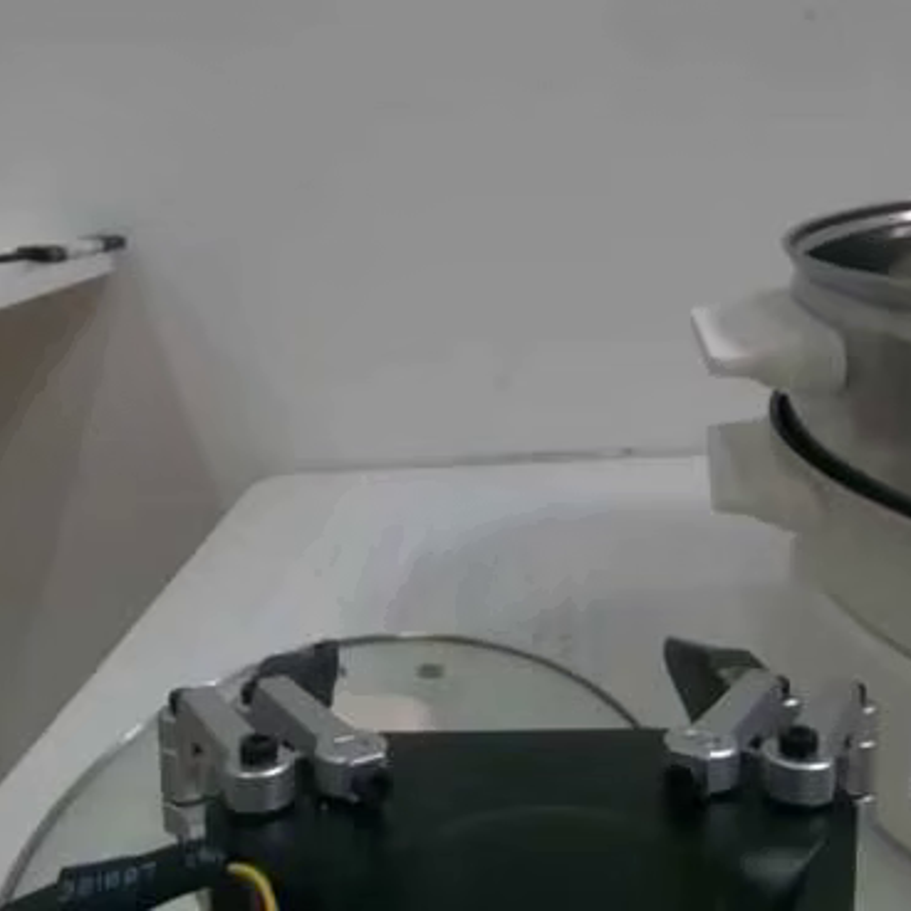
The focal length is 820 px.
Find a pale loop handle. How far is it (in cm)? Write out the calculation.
Position in the image: (768, 342)
Opposite edges: (699, 341), (842, 341)
Apparent span = 842 - 699 = 143 px
Real span ≈ 5.1 cm
Depth = focal length · real span / apparent span = 820 · 5.1 / 143 = 29.2 cm
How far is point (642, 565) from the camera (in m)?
0.532
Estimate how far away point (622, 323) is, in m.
0.657
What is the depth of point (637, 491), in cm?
63.5
